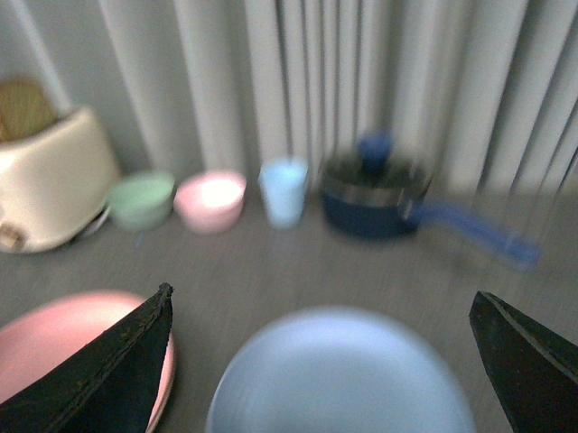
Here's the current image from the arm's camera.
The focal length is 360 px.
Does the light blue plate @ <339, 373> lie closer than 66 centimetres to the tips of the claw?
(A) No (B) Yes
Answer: (B) Yes
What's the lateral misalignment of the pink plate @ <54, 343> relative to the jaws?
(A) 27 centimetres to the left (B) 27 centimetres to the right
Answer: (A) 27 centimetres to the left
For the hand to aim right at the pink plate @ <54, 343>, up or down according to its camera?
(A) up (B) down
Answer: (B) down
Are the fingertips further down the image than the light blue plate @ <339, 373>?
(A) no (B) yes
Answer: (A) no
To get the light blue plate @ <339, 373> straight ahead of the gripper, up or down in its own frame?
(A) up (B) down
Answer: (B) down
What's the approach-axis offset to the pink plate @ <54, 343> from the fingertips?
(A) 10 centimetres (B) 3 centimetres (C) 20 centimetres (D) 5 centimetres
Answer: (C) 20 centimetres
